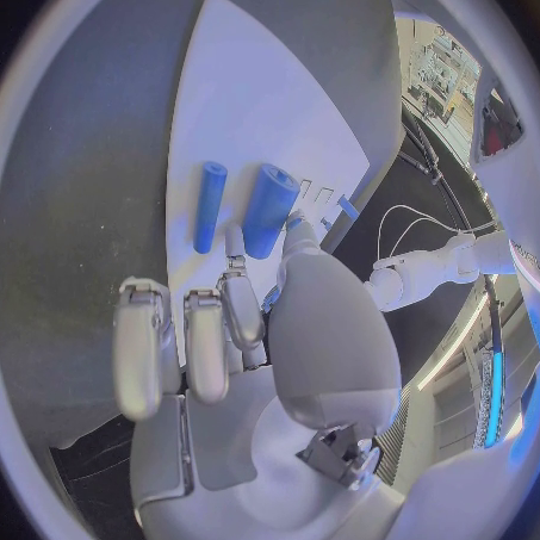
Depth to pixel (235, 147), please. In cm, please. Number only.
9.0
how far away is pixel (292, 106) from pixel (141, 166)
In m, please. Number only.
0.100
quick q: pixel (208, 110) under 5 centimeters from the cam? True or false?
False.
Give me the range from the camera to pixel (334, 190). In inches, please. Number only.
9.2
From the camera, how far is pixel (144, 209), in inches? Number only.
3.1
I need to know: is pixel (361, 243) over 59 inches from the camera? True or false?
False.
